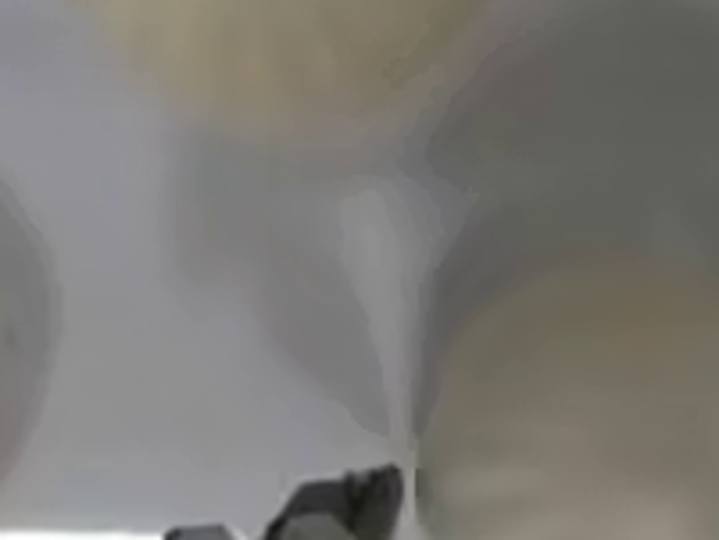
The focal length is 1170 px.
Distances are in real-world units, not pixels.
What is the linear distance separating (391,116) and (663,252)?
6.3 centimetres

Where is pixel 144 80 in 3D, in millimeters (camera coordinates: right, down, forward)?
(-41, -38, 241)

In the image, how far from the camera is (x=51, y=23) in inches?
9.56

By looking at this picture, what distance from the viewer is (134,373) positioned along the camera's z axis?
0.816 ft

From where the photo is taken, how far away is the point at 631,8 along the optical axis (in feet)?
0.771

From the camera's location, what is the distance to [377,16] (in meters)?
0.226

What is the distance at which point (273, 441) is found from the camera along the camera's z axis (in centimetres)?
24.8

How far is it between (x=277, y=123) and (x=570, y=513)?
0.098 m

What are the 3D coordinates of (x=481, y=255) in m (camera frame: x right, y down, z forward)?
(0.026, -0.003, 0.242)

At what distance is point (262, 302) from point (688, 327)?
0.088 m

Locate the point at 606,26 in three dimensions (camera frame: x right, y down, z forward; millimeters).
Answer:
(51, -50, 236)

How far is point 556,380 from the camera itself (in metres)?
0.239

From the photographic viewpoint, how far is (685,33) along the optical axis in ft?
0.769

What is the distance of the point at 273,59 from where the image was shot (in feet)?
0.754

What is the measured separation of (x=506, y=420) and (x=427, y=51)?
76mm

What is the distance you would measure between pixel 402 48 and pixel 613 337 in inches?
2.87

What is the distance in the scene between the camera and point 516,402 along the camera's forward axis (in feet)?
0.789

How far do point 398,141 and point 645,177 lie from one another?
0.170 feet
